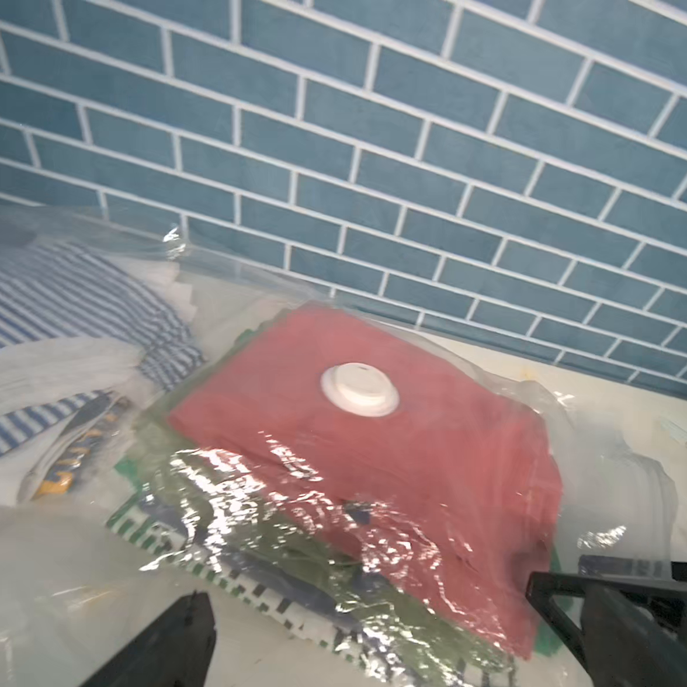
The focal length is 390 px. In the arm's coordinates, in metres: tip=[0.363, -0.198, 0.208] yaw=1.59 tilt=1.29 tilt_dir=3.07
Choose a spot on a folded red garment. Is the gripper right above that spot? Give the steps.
Folded red garment: pixel (395, 436)
Going straight down, the gripper lands: below the image
Offset right in the image ~ 0.032 m
Offset up in the image ~ 0.122 m
Image right, in the arm's axes = (cos(yaw), sin(yaw)) = (cos(1.59), sin(1.59)) = (-0.019, 1.000)
Image up, in the arm's axes = (-sin(yaw), cos(yaw)) = (-1.000, -0.019)
Move = offset right * image right + offset up * image up = 0.032 * (-0.019, 1.000) + 0.122 * (-1.000, -0.019) = (-0.123, 0.030) m
Goal = tip + move = (0.363, -0.198) + (-0.123, 0.030) = (0.240, -0.168) m
Length of the move = sqrt((-0.123)**2 + 0.030**2) = 0.127 m
Lined up (within 0.02 m)? 0.127 >= 0.02, so no
